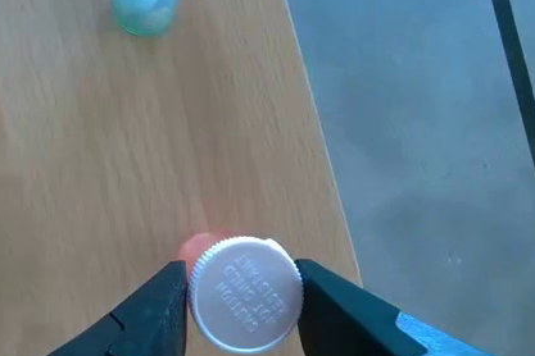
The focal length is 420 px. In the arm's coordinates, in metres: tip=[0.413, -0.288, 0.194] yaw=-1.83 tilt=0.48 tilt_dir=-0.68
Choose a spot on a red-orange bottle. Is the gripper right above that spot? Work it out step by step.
Red-orange bottle: at (244, 295)
Going straight down, the gripper lands at: (247, 276)
Error right in the image ≈ -0.005 m
Error up in the image ≈ -0.002 m
Image right, in the arm's axes = (cos(yaw), sin(yaw)) = (cos(-1.83), sin(-1.83)) = (-0.256, -0.967)
Image up, in the arm's axes = (-sin(yaw), cos(yaw)) = (0.967, -0.256)
Move = error right × image right + error up × image up = -0.005 × (-0.256, -0.967) + (-0.002) × (0.967, -0.256) = (-0.001, 0.005) m
Target = tip + move = (0.413, -0.288) + (-0.001, 0.005) = (0.412, -0.283) m
Distance to move = √((-0.001)² + 0.005²) = 0.005 m
Lined up (within 0.02 m)? 0.005 < 0.02, so yes
